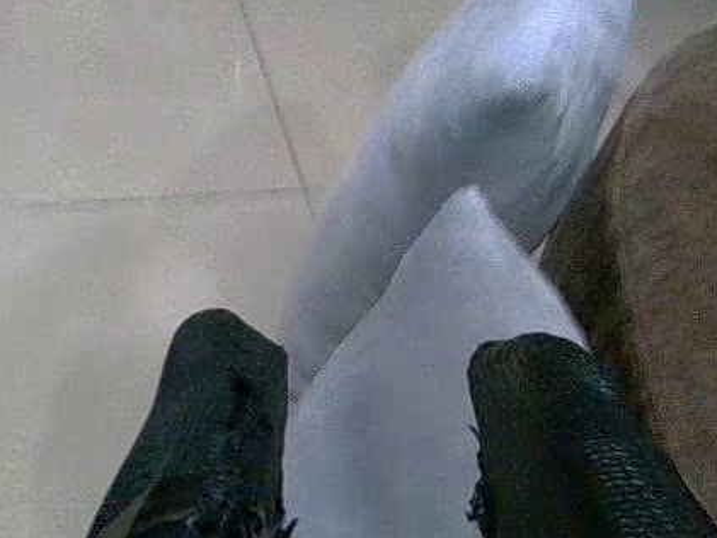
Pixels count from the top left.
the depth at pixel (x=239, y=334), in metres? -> 0.092
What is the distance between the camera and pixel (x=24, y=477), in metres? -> 0.546
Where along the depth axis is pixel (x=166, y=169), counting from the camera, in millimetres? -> 809
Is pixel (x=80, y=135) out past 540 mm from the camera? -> yes
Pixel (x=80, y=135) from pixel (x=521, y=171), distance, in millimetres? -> 622
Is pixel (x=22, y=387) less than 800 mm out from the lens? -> yes
